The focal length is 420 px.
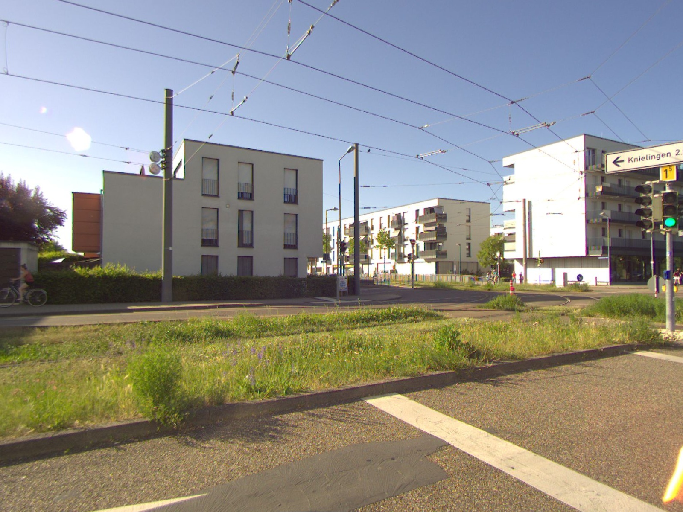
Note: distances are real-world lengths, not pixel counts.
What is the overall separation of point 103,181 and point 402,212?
61759mm

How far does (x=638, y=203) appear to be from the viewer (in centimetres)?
5493

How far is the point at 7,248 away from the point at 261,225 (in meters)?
13.6

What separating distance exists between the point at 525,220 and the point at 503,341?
52.7 m

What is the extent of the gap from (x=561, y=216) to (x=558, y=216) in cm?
41

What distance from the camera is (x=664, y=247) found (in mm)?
54266

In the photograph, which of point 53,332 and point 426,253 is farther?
point 426,253

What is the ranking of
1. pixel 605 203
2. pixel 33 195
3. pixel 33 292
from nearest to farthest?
pixel 33 292 → pixel 33 195 → pixel 605 203

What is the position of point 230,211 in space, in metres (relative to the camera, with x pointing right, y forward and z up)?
(-6.92, 25.83, 2.63)

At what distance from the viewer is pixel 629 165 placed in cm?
1102

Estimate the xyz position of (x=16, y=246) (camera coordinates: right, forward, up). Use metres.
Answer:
(-13.73, 16.95, 0.37)

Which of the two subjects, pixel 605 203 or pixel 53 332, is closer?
pixel 53 332

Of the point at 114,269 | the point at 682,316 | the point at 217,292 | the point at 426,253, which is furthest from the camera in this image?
the point at 426,253

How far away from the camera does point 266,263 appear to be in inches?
1067

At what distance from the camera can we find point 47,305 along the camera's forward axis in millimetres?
15124

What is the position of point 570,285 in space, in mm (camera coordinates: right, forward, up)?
(17542, 33335, -2173)

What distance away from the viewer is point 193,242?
24.5 m

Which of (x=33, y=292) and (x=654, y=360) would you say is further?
(x=33, y=292)

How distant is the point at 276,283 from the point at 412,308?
468 inches

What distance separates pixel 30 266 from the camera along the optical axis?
53.2 ft

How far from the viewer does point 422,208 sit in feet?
243

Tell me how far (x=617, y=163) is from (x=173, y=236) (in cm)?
2109

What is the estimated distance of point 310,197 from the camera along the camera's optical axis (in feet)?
95.3
